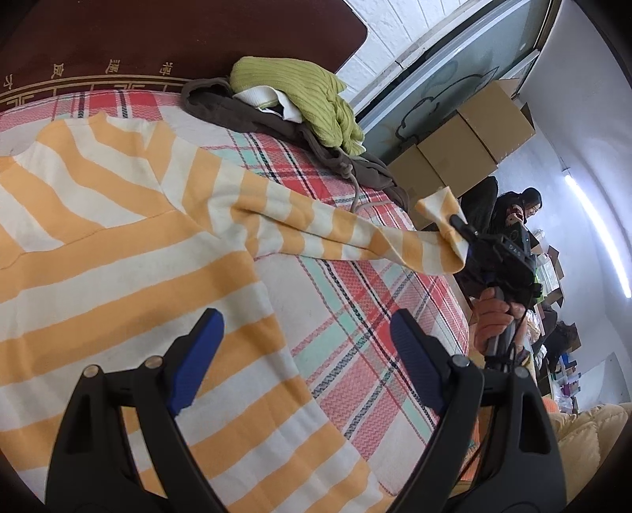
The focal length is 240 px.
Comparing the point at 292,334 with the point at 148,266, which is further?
the point at 292,334

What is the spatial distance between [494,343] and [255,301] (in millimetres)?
296

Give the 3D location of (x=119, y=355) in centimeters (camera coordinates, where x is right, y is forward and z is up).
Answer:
(-11.3, 10.3, -6.3)

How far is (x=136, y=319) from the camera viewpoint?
0.398ft

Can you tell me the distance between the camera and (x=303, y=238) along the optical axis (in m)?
0.252

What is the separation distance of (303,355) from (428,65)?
2.566 ft

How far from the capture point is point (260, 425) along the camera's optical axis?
0.449ft

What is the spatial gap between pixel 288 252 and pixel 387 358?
167mm

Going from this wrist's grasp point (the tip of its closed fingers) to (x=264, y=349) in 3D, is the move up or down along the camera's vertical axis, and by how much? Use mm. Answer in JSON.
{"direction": "down", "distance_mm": 37}

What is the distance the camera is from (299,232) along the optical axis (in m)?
0.253

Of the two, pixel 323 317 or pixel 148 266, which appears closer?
pixel 148 266

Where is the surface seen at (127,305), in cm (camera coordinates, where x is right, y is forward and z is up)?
(-11.5, 12.1, -3.5)

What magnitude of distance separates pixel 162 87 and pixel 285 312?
0.334m

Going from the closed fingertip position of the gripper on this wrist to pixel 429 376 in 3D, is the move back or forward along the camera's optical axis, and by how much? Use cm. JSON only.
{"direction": "back", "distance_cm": 6.0}

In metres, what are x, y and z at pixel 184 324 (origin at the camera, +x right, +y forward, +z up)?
(-0.081, 0.140, -0.049)

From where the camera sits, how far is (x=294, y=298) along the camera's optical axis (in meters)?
0.217

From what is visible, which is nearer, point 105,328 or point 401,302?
point 105,328

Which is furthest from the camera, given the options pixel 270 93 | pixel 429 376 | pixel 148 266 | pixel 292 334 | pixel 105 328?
pixel 270 93

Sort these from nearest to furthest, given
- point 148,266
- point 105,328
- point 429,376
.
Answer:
1. point 429,376
2. point 105,328
3. point 148,266

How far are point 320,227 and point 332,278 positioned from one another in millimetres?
56

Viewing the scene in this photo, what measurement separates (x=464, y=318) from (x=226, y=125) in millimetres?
633

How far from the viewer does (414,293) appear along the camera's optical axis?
37.5cm

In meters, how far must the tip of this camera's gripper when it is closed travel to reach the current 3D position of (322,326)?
0.099

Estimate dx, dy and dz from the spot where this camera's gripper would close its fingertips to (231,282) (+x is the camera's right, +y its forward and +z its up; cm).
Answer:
(-5.4, 3.7, 1.2)

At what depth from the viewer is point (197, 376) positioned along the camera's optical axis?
3.07 inches

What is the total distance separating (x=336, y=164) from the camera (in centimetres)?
33.4

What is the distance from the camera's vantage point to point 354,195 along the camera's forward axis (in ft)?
1.266
